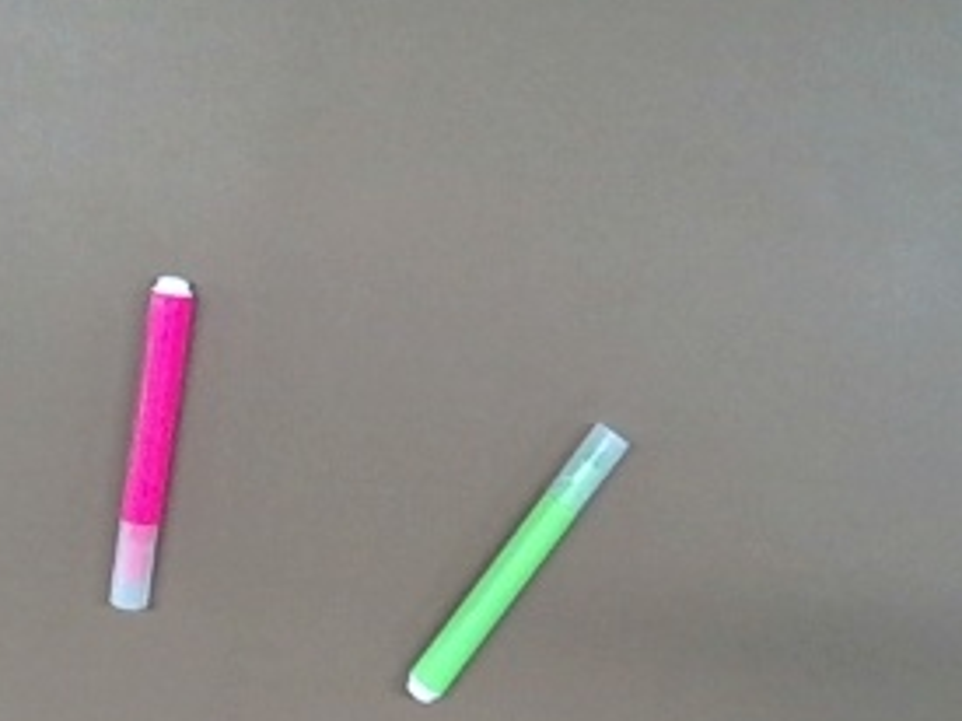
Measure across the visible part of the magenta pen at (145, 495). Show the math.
True size ~ 13.5 cm
Endpoints: (130, 612), (175, 279)
Size in the image = sqrt((175 - 130)**2 + (612 - 279)**2) = 336 px
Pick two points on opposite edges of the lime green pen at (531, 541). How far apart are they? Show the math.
True size ~ 13.6 cm
Endpoints: (414, 699), (616, 430)
Size in the image = sqrt((616 - 414)**2 + (699 - 430)**2) = 336 px
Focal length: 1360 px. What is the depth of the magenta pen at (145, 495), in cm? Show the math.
Depth = focal length * true size / size in the image = 1360 * 13.5 / 336 = 54.6 cm
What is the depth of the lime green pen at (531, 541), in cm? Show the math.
Depth = focal length * true size / size in the image = 1360 * 13.6 / 336 = 55.0 cm
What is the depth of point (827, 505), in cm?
54.4
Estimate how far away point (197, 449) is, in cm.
54.6
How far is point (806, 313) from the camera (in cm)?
52.7
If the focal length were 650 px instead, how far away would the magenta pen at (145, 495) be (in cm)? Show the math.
Depth = focal length * true size / size in the image = 650 * 13.5 / 336 = 26.1 cm
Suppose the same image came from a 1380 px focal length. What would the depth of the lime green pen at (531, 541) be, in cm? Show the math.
Depth = focal length * true size / size in the image = 1380 * 13.6 / 336 = 55.9 cm
